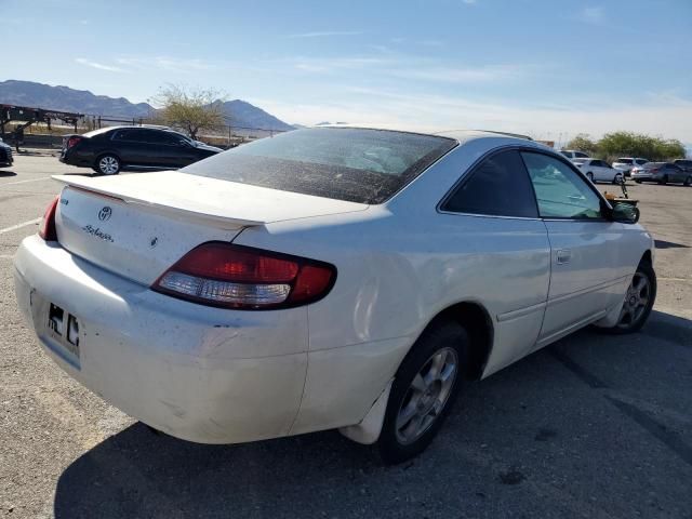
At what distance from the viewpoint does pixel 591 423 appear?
10.2ft

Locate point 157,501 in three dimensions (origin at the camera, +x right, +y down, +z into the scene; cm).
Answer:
(-75, 96, 219)

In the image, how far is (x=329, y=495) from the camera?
231 cm

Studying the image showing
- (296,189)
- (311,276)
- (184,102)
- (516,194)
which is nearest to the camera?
(311,276)

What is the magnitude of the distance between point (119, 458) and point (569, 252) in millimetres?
2660

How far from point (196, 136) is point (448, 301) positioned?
42.4m

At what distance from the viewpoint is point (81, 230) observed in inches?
95.0

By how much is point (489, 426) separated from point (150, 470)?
1733mm

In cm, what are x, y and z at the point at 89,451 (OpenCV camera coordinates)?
(-117, 87, 251)

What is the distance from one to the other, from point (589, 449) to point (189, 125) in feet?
142

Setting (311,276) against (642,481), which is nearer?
(311,276)

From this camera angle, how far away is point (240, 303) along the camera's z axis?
1857 mm

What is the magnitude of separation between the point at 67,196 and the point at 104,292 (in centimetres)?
84

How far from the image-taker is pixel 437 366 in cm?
264

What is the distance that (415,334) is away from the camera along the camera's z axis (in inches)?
90.0

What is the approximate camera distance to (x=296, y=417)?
2025mm

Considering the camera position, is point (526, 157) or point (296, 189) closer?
point (296, 189)

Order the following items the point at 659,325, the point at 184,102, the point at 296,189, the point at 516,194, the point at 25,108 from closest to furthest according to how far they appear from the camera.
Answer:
the point at 296,189, the point at 516,194, the point at 659,325, the point at 25,108, the point at 184,102

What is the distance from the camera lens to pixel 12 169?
1537 cm

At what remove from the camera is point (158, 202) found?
2088 millimetres

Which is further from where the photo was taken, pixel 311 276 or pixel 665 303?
pixel 665 303

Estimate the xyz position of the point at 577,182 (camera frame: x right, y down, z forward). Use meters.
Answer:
(1.60, -0.53, 3.80)

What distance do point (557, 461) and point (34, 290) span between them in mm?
2556
